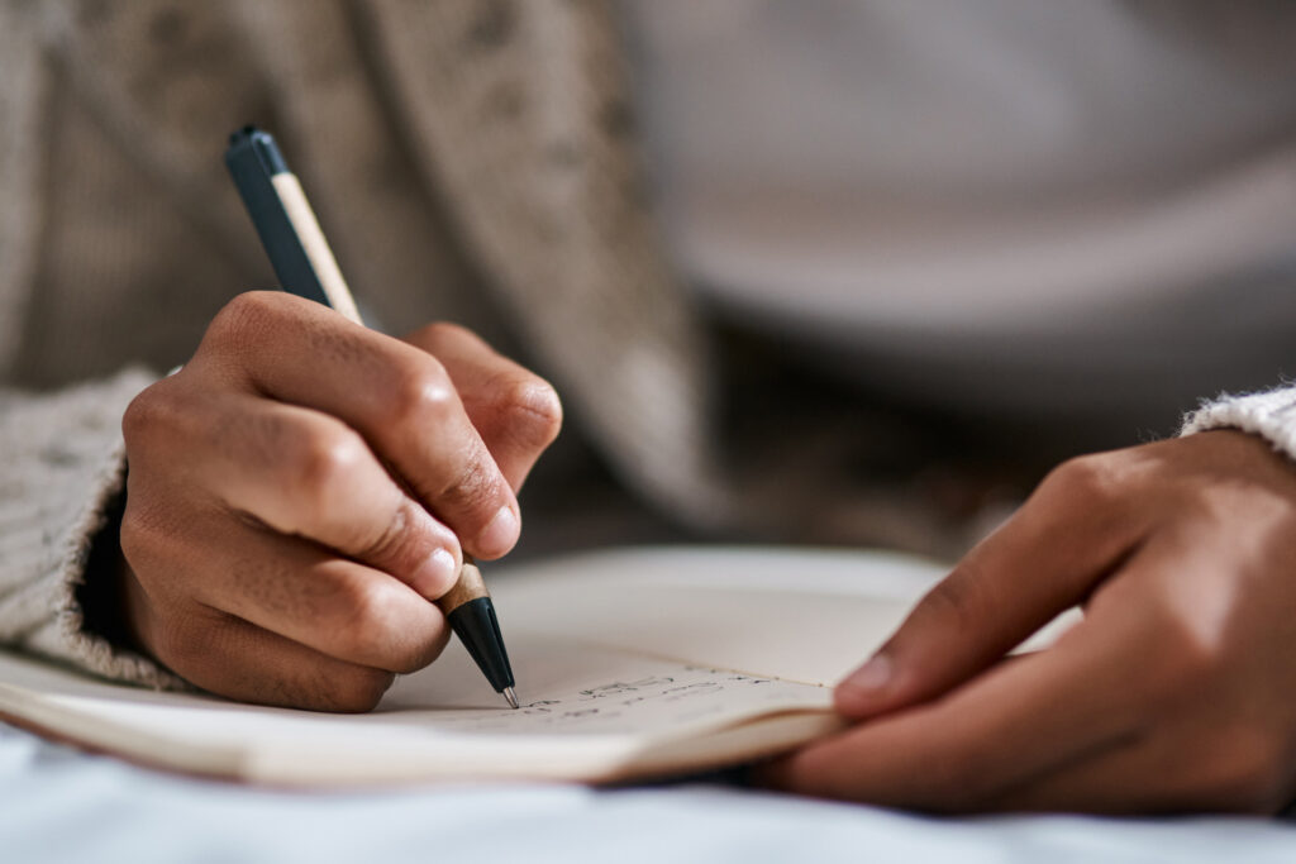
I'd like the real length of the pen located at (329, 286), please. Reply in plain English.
I'd put the pen located at (329, 286) at 13.2 cm.
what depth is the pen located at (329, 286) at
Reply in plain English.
It's 24.9 cm away.
